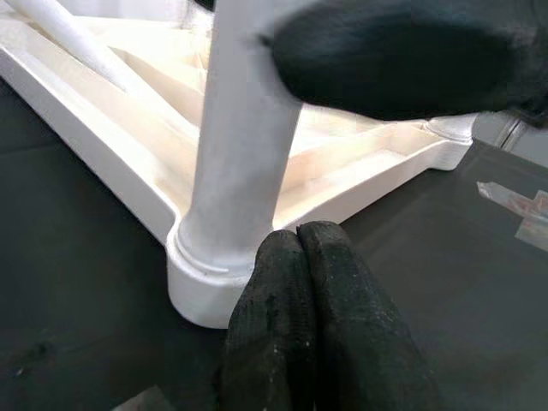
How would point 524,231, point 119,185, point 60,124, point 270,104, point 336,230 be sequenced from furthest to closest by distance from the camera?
point 524,231 → point 60,124 → point 119,185 → point 270,104 → point 336,230

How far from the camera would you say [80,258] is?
18.3 centimetres

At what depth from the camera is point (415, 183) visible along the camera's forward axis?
1.204 feet

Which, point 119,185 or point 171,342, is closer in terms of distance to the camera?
point 171,342

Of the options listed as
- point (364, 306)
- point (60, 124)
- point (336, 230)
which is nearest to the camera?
point (364, 306)

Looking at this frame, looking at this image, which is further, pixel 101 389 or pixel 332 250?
pixel 101 389

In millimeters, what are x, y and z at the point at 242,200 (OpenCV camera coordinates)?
(-13, -2, 131)

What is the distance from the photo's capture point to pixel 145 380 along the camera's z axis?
0.462 feet

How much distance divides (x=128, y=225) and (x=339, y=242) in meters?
0.167

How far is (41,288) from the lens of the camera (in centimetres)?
16.4

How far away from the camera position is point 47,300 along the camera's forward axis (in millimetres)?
160

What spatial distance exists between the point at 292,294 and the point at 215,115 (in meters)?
0.072

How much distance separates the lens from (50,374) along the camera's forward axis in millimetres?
135

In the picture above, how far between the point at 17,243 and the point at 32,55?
0.252m

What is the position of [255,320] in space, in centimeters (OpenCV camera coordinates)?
(-0.4, 2.0, 6.2)

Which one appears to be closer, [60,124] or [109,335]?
[109,335]

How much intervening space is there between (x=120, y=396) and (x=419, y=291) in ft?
0.587

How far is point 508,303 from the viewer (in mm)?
235

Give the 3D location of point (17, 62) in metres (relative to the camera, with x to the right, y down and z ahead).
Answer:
(-0.204, -0.112, 0.275)

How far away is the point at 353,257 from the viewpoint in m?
0.074

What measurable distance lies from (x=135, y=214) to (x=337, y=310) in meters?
0.168

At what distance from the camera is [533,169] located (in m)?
0.490

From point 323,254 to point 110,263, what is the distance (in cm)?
14.9
